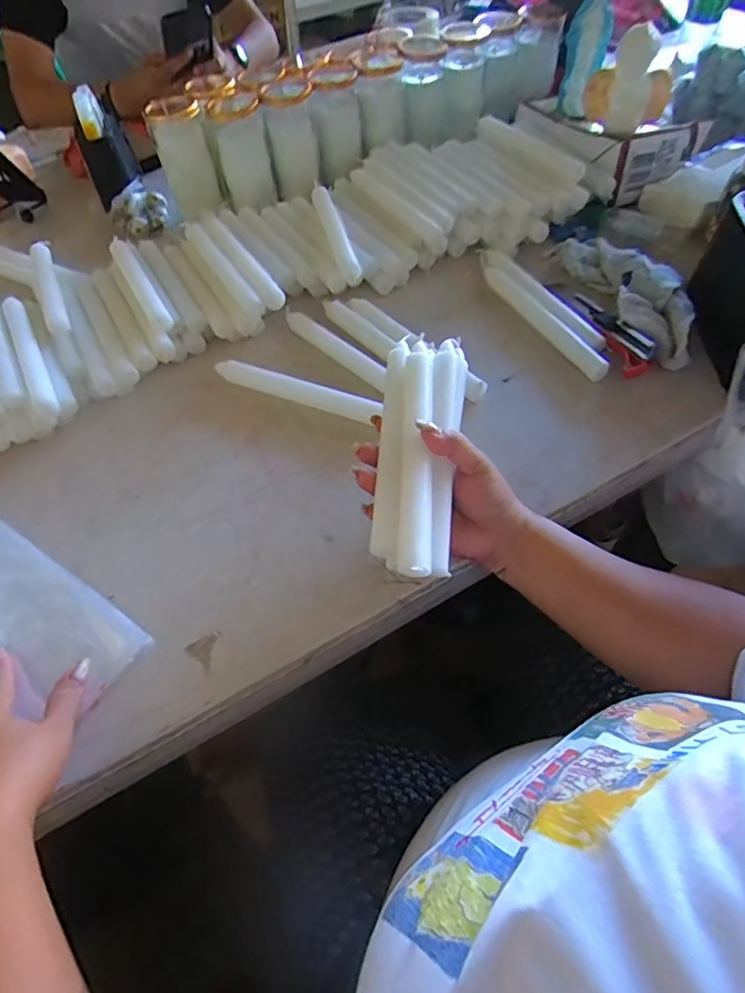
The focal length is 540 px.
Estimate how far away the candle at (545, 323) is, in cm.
57.5
